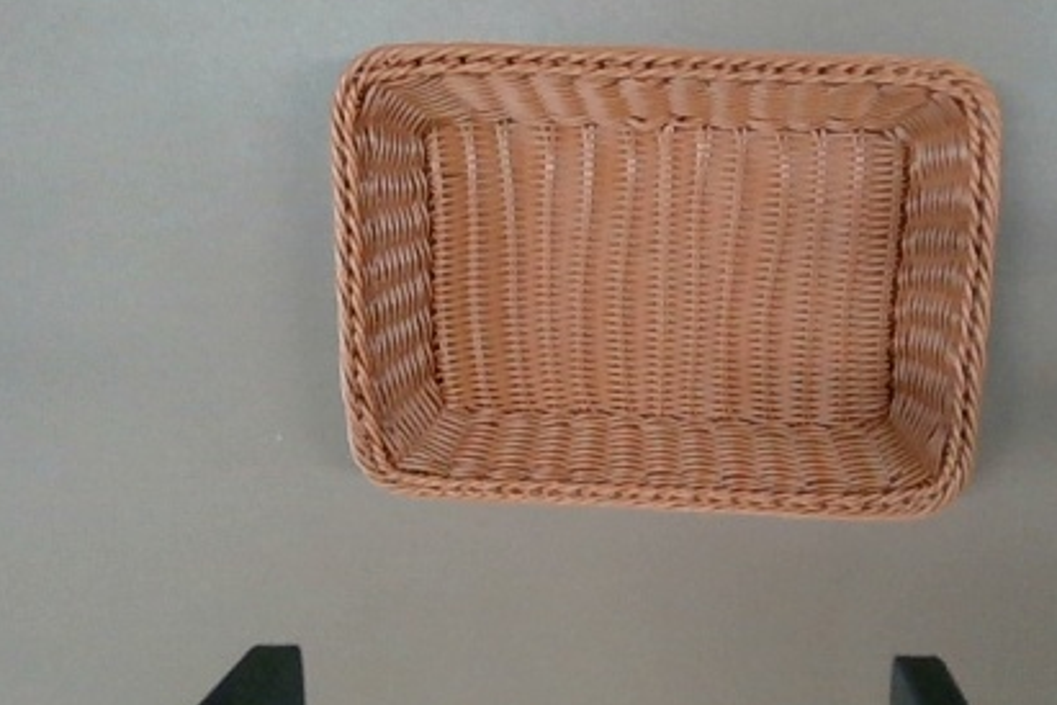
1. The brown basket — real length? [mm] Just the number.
345
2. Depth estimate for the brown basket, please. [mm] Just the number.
588
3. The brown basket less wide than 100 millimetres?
Nope.
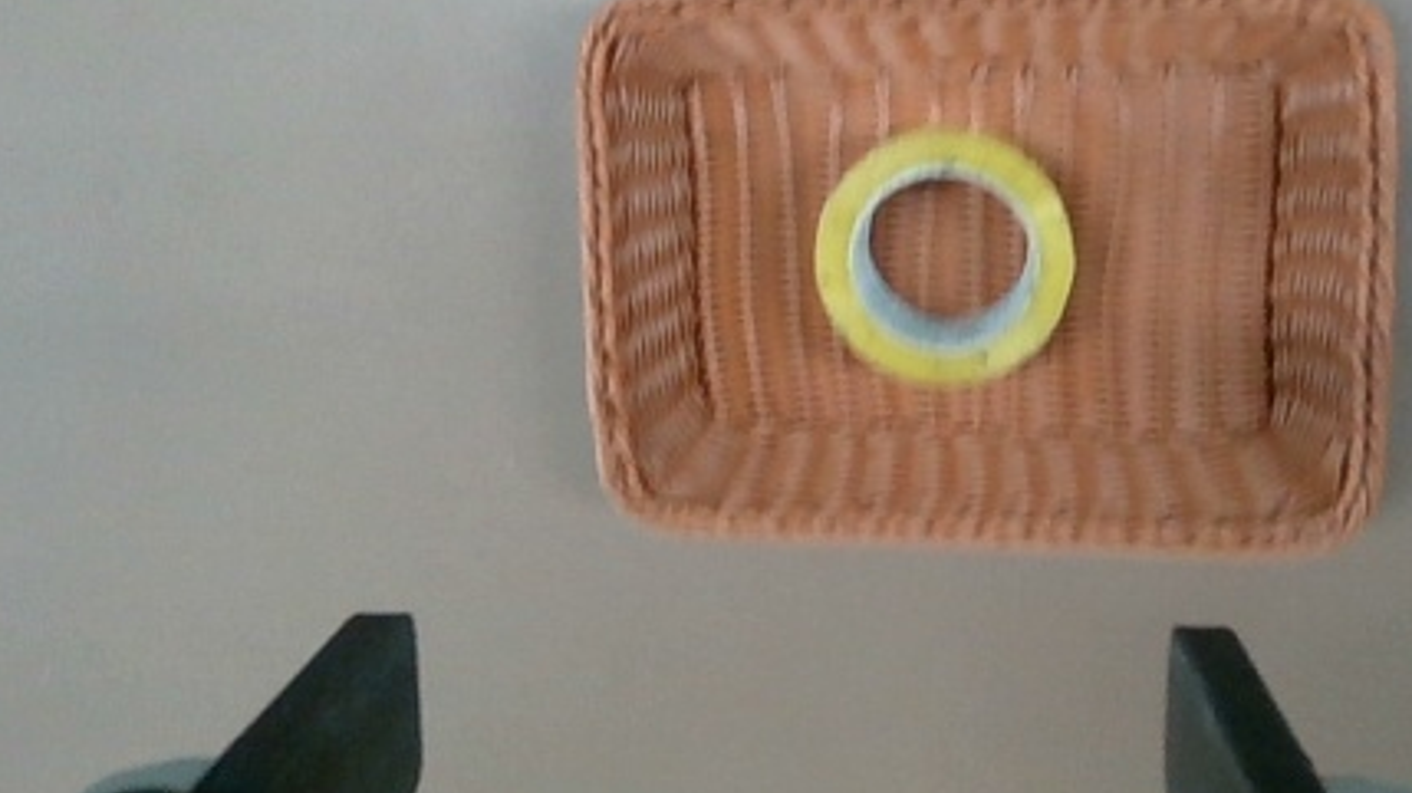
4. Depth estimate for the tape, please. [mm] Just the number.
571
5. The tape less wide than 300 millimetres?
Yep.
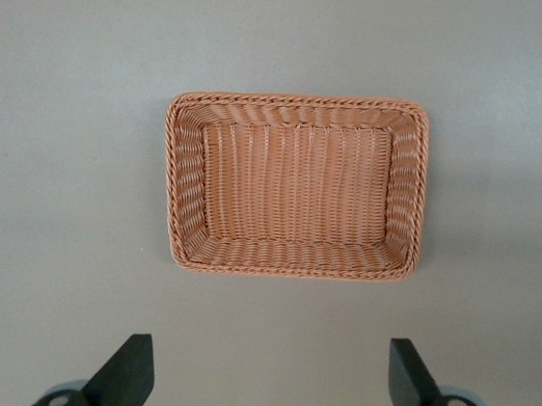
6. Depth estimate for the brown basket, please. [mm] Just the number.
600
